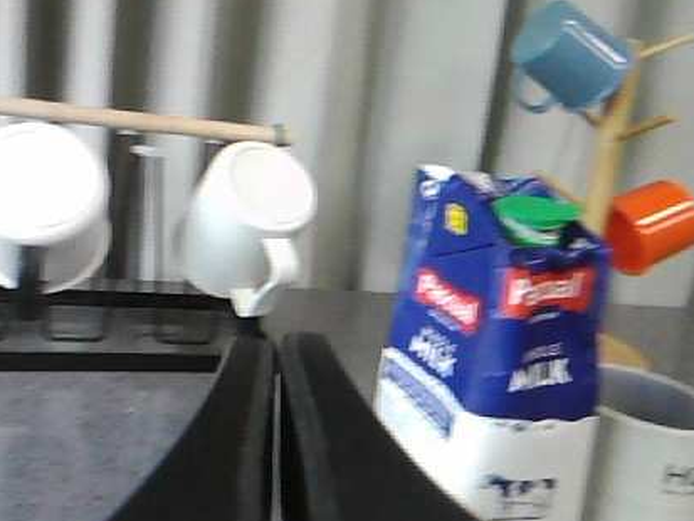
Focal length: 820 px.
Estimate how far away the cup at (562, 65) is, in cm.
67.7
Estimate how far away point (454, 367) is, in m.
0.353
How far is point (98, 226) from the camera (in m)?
0.527
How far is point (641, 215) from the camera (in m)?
0.725
